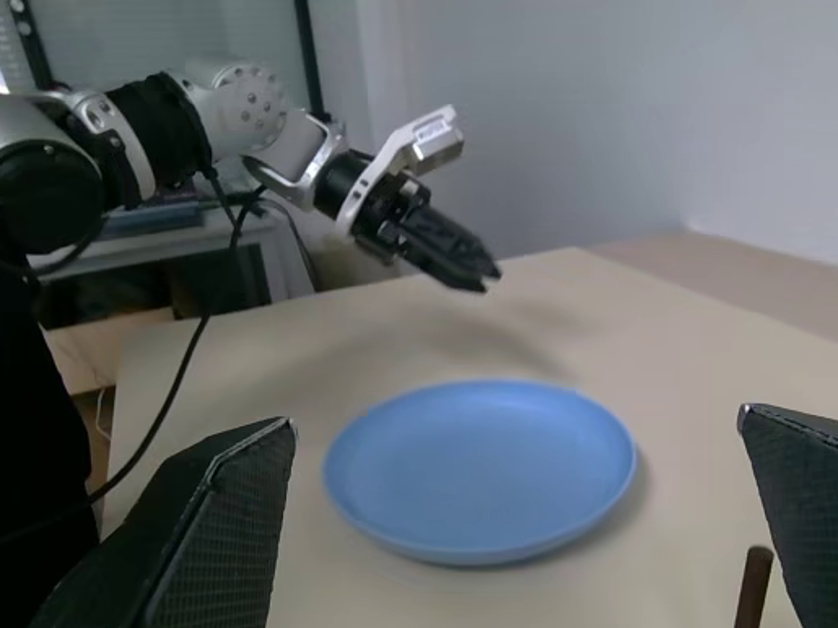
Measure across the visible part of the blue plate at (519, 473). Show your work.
Physical span ≈ 18.3 cm
Edge pixels: (324, 473), (633, 473)
Span in the image = 633 - 324 = 309 px
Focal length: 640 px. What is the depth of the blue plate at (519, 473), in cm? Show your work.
Distance = focal length · physical span / span in the image = 640 · 18.3 / 309 = 37.9 cm
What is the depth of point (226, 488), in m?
0.074
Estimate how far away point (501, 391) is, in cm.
47.0
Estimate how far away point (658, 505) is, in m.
0.379
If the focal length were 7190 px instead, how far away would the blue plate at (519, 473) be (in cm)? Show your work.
Distance = focal length · physical span / span in the image = 7190 · 18.3 / 309 = 425.8 cm
